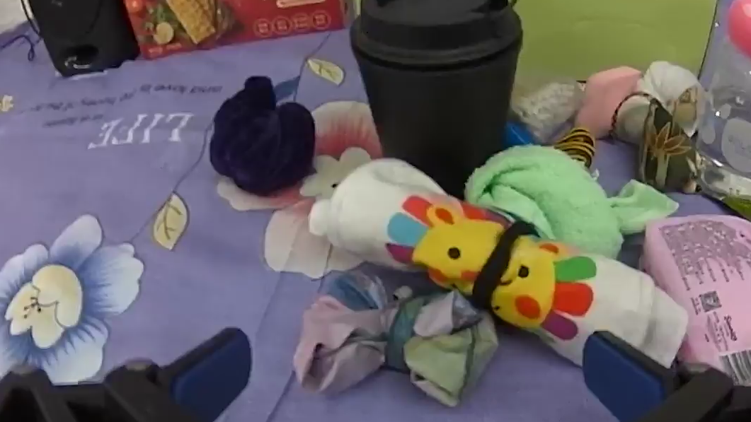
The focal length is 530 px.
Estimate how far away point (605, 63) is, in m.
0.386
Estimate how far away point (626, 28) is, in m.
0.362
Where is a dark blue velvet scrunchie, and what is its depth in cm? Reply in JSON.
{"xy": [262, 147], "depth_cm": 29.3}
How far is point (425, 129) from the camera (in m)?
0.257
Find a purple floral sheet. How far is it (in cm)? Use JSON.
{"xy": [58, 223], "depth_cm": 31.4}
